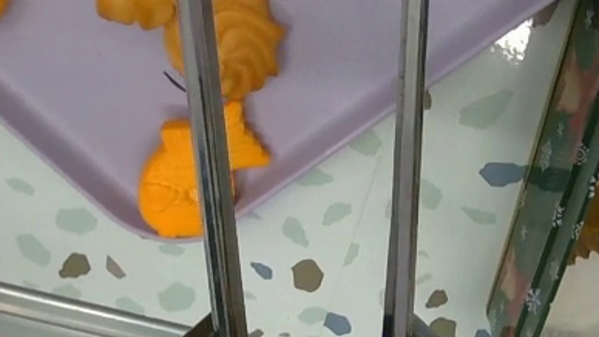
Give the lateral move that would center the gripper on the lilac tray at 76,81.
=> Left 3.5 in
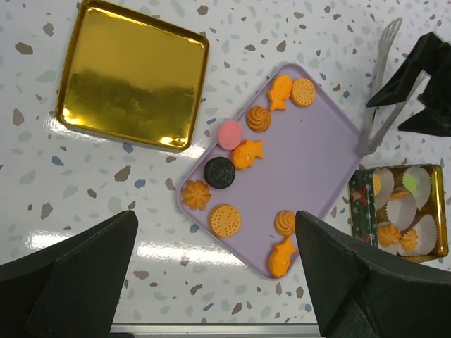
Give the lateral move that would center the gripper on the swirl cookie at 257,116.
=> Right 2.1 in
